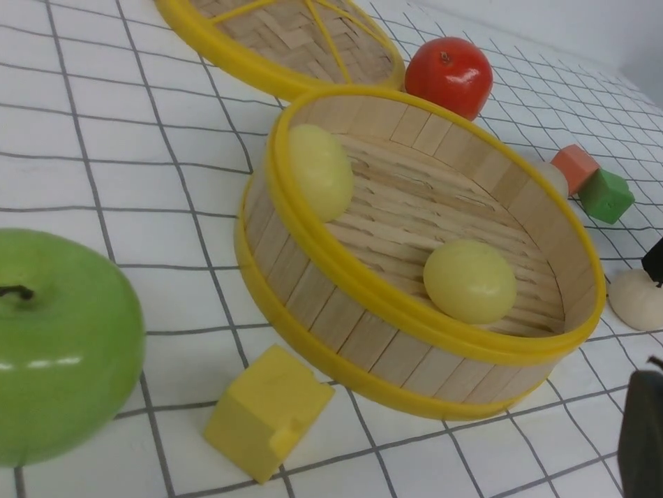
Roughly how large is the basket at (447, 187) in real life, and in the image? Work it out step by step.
Actual span: about 18.4 cm
Edge pixels: (264, 162), (564, 355)
Span in pixels = sqrt((564 - 264)^2 + (355 - 162)^2) = 357 px
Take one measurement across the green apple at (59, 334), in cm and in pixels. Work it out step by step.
Actual span: about 7.2 cm
Edge pixels: (59, 237), (59, 453)
Span in pixels = 453 - 237 = 216 px
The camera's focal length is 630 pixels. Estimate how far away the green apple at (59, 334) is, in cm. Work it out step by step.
Distance = focal length * actual span / span in pixels = 630 * 7.2 / 216 = 21.0 cm
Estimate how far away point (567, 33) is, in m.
0.908
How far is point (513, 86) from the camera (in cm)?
73.0
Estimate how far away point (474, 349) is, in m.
0.298
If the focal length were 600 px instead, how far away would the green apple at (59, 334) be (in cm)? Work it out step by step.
Distance = focal length * actual span / span in pixels = 600 * 7.2 / 216 = 20.0 cm
